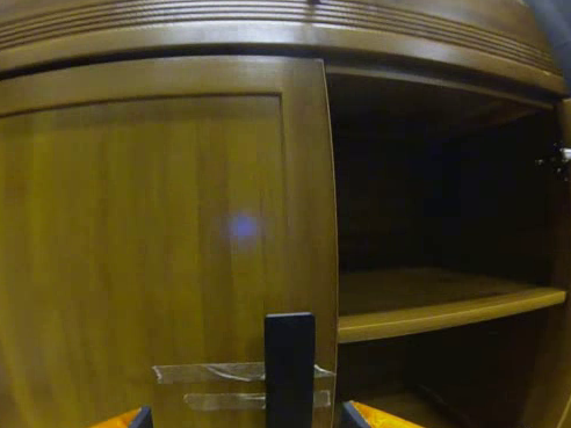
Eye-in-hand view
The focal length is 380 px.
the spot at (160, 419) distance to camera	8 inches
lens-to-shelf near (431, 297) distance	13 inches
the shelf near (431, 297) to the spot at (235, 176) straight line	9 inches
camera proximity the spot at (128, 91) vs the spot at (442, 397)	The spot at (128, 91)
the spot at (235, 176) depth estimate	9 inches
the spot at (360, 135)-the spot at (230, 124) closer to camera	The spot at (230, 124)
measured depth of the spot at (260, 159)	9 inches
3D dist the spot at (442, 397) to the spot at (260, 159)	21 inches
